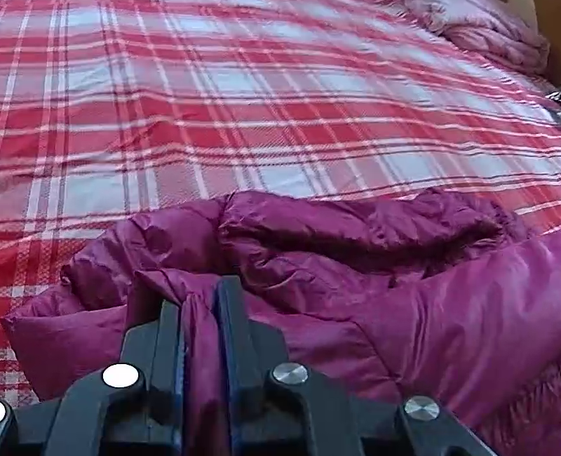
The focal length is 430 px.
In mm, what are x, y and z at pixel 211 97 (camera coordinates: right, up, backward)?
(-71, 138, -441)

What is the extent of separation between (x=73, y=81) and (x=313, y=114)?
26.8cm

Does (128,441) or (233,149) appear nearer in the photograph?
(128,441)

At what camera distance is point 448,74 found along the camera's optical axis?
0.80 m

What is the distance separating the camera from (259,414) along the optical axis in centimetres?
7.5

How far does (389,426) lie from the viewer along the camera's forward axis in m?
0.07

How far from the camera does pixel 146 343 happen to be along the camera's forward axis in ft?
0.29

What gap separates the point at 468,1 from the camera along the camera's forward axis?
1062 mm

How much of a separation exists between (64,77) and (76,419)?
1.378ft

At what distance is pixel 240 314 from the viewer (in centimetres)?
9.9

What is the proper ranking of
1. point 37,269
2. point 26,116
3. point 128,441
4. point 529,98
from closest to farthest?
point 128,441, point 37,269, point 26,116, point 529,98

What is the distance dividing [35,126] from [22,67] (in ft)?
0.40

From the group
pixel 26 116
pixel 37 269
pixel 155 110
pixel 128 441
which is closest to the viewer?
pixel 128 441

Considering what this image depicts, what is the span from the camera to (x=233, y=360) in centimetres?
8.5

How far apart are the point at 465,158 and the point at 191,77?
0.37m

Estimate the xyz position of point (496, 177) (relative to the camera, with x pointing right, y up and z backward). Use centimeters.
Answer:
(29.3, 5.7, -52.8)

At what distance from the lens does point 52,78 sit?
1.250ft

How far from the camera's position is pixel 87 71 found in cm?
41.1

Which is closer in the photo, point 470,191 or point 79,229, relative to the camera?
point 79,229

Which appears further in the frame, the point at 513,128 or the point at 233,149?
the point at 513,128

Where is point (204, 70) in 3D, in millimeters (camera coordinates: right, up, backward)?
(-87, 187, -485)

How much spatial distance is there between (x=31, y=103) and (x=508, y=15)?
1.40m

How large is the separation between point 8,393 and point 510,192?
0.57m
